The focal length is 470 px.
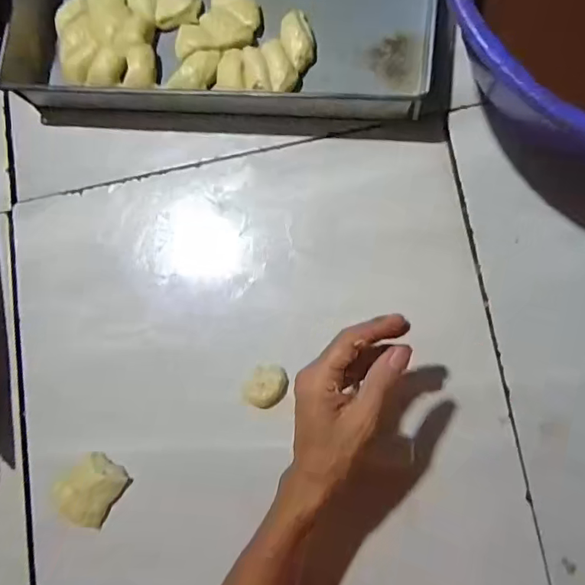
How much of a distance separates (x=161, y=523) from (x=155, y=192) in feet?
1.19

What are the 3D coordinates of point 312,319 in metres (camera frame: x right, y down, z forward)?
(0.021, 0.029, 0.488)

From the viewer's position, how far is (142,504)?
50.3 cm

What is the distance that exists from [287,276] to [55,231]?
273 millimetres

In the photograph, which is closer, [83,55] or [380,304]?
[380,304]

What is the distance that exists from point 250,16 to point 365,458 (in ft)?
1.61

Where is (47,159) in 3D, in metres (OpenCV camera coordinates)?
(-0.297, -0.161, 0.569)

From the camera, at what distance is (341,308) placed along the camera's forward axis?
0.48 m

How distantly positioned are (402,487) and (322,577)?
113mm

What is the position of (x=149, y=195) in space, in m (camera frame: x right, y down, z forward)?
(-0.163, -0.110, 0.534)

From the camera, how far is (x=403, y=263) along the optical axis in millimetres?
477

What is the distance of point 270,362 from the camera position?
0.49 metres

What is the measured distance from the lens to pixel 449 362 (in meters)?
0.46

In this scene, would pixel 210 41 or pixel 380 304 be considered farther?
pixel 210 41

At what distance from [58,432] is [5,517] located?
0.11m

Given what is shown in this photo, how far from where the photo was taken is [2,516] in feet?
1.65

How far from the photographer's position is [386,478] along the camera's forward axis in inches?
17.98

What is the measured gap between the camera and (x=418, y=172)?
485mm

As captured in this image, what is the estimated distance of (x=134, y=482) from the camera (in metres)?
0.50

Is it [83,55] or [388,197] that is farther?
[83,55]

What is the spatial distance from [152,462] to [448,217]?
40.5 cm
